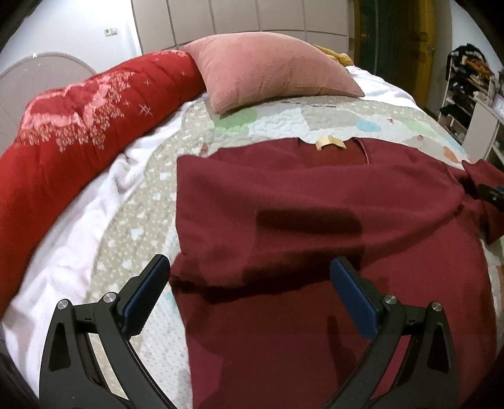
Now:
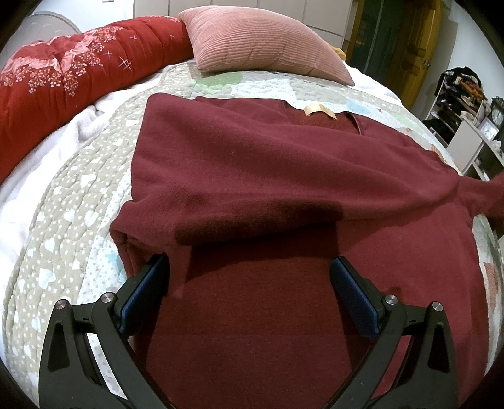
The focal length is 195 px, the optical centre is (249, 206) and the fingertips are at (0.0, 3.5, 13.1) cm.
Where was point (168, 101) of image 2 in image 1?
[195, 165]
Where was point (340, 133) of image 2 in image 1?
[347, 171]
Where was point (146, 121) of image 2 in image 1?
[179, 186]
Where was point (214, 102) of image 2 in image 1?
[235, 153]
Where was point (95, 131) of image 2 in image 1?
[132, 182]
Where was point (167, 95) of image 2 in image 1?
[192, 157]
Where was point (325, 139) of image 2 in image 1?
[333, 183]
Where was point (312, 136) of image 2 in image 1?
[321, 183]
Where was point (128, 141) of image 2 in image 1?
[165, 195]
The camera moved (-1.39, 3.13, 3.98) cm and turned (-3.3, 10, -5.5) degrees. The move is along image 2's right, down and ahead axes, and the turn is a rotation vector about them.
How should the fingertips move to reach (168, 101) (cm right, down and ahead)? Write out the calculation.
In image 1: (195, 165)
Lens distortion: too large to triangulate
Estimated depth ~ 14.4 cm
Right of the camera ~ -7.2 cm
Down from the camera ~ -9.3 cm
From the fingertips = (right, down, depth) - fingertips = (-7.2, -9.3, 14.4) - (0.0, 3.5, 13.1) = (-7.2, -12.8, 1.3) cm
Between the fingers? no
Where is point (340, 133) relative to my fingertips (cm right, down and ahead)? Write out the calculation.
In image 1: (347, 171)
Lens distortion: too large to triangulate
Estimated depth ~ 17.4 cm
Right of the camera ~ 9.3 cm
Down from the camera ~ -7.4 cm
From the fingertips = (right, down, depth) - fingertips = (9.3, -7.4, 17.4) - (0.0, 3.5, 13.1) = (9.3, -10.9, 4.3) cm
Between the fingers? no
